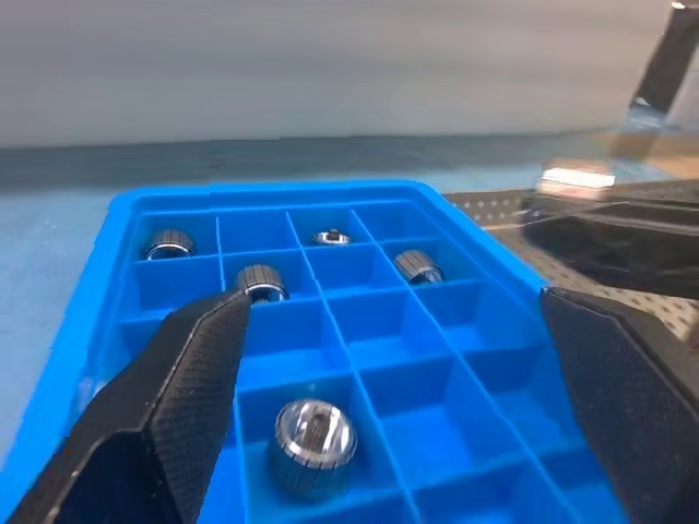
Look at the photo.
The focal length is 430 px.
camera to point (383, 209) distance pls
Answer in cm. 33.9
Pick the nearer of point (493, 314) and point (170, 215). point (493, 314)
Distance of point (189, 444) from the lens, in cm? 6.8
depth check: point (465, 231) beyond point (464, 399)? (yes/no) yes
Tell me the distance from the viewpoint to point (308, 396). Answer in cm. 18.1
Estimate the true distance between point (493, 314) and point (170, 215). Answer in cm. 22.1
